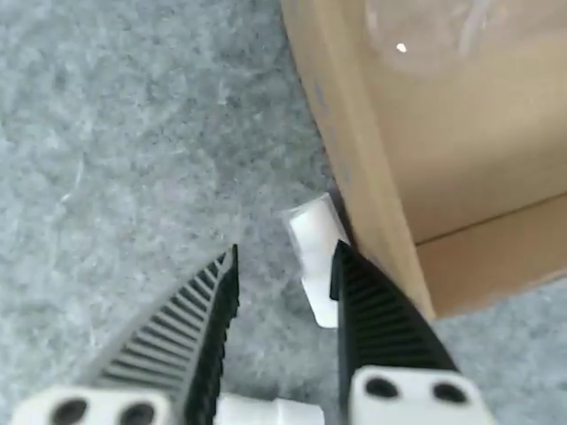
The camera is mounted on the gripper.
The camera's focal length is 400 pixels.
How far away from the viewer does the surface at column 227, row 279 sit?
4.6 inches

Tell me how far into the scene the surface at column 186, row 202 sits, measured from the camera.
5.7 inches

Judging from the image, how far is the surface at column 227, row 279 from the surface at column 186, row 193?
1.7 inches

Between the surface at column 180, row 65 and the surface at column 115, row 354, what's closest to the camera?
The surface at column 115, row 354

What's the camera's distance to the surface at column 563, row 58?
6.2 inches

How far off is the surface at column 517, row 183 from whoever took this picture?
6.1 inches

